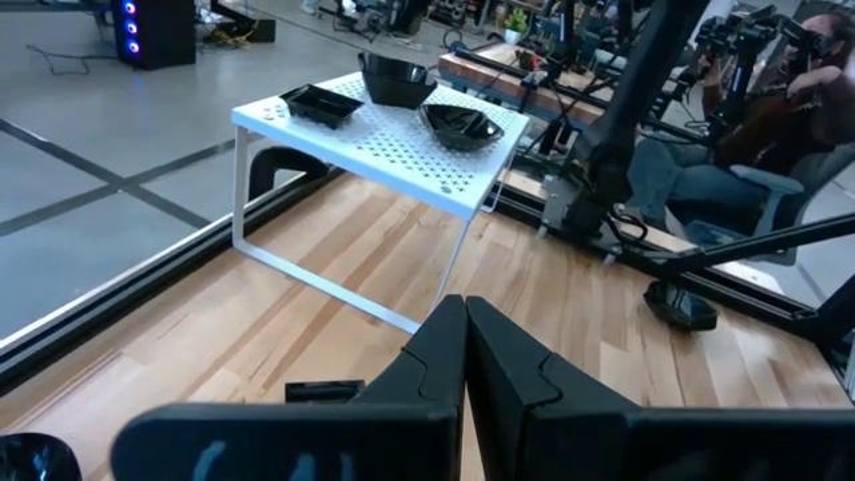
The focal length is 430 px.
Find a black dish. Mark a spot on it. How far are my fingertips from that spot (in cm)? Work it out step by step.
Where the fingertips would meet: at (470, 319), depth: about 11.0 cm
Black dish: at (315, 104), depth: about 41.3 cm
Ahead = object depth - fingertip depth = 41.3 - 11.0 = 30.3 cm
Right of the fingertips: about -11.9 cm
Down from the fingertips: about -15.2 cm
Distance = sqrt(ahead^2 + right^2 + down^2) = sqrt(30.3^2 + (-11.9)^2 + (-15.2)^2) = 35.9 cm
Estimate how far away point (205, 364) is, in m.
0.344
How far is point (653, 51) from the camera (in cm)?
53.4
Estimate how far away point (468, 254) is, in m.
0.572
